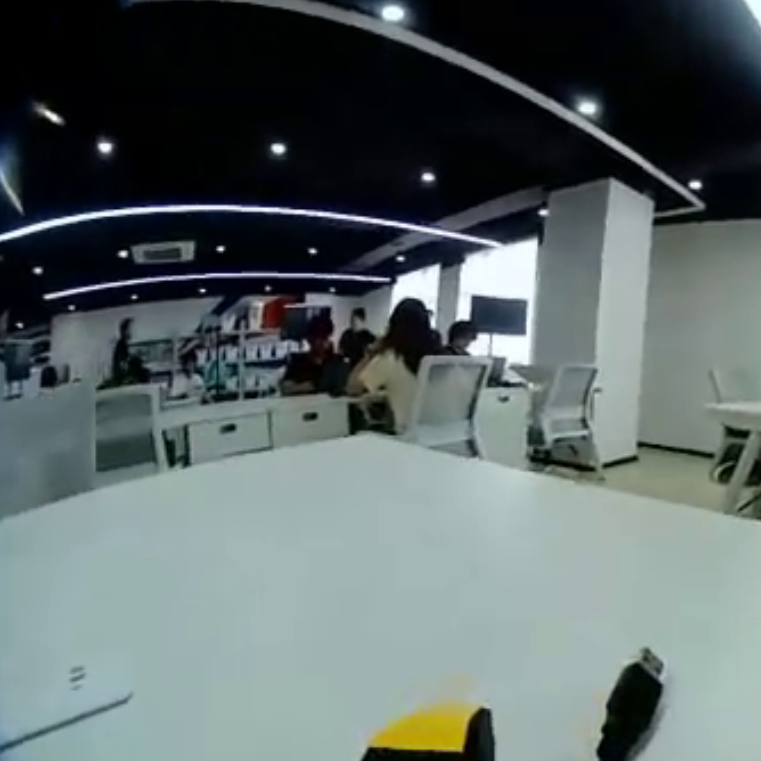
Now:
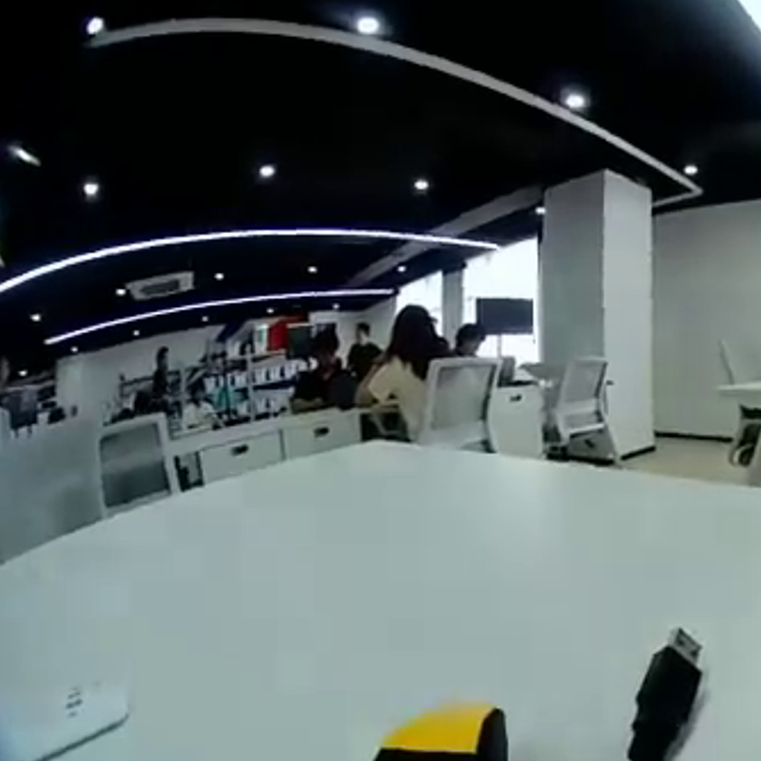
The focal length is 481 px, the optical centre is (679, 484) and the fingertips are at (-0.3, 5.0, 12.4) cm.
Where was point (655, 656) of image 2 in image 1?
[624, 669]
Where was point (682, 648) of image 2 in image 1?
[647, 664]
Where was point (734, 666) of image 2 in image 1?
[695, 684]
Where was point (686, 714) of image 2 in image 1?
[648, 722]
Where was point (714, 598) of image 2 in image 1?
[680, 618]
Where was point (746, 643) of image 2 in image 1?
[707, 663]
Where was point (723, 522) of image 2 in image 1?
[694, 548]
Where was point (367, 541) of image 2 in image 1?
[362, 541]
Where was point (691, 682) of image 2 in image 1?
[654, 694]
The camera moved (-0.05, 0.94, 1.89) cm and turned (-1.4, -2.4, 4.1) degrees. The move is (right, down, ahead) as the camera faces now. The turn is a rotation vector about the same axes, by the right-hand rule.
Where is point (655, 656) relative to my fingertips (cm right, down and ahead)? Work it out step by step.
Match in image 1: (624, 669)
Lens distortion: small
With the camera's turn undone = (624, 669) rotated by (1.4, 2.4, -4.1) degrees = (657, 658)
Shift in x = 657 − 655 = 2 px, too small to triangulate
Estimated depth ≈ 14.8 cm
Right of the camera ≈ -0.8 cm
Down from the camera ≈ 5.5 cm
Offset = (right, down, depth) − fingertips = (-0.8, 5.5, 14.8) − (-0.3, 5.0, 12.4) = (-0.5, 0.5, 2.4) cm
Between the fingers? no
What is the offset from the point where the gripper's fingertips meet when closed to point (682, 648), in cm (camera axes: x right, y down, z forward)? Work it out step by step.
Match in image 1: (647, 664)
Lens distortion: small
With the camera's turn undone = (647, 664) rotated by (1.4, 2.4, -4.1) degrees = (680, 652)
Shift in y = 652 − 648 = 4 px, too small to triangulate
Estimated depth ≈ 15.5 cm
Right of the camera ≈ 0.1 cm
Down from the camera ≈ 5.5 cm
Offset = (right, down, depth) − fingertips = (0.1, 5.5, 15.5) − (-0.3, 5.0, 12.4) = (0.4, 0.5, 3.1) cm
Between the fingers? no
